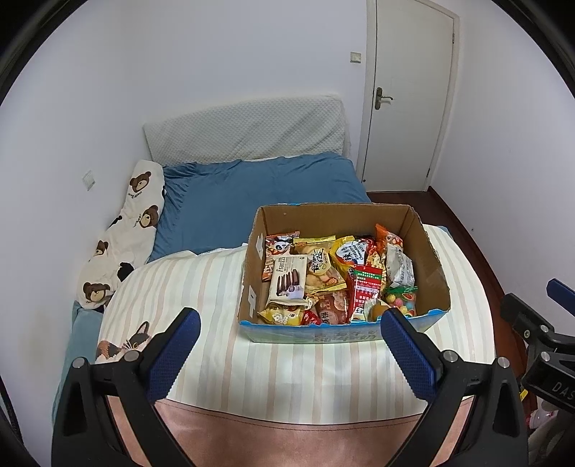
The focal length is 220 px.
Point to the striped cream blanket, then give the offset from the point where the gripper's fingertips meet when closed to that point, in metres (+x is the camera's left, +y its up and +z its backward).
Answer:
(201, 287), offset (0.184, -0.059, -0.303)

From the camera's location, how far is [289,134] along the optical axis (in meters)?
1.467

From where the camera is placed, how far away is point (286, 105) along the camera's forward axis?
132.3 cm

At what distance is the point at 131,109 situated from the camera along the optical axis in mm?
1071

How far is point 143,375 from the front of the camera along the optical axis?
0.057m

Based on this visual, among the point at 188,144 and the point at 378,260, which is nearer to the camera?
the point at 378,260

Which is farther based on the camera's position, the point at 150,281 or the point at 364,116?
the point at 364,116

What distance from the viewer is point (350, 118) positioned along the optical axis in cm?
148.1

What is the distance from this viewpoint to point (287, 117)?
4.533ft

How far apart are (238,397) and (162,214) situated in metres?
1.172

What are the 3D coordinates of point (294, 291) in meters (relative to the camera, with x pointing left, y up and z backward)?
(-0.009, -0.081, -0.369)

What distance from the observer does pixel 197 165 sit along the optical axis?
1.479 meters

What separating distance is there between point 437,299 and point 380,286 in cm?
11.6

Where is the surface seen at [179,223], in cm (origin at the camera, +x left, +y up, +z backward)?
(60.5, 10.8, -111.1)

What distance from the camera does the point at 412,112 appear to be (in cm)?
142.4

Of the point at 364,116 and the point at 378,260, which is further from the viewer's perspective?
the point at 364,116

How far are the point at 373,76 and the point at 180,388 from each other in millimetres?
1950

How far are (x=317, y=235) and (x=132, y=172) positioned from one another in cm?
142.6
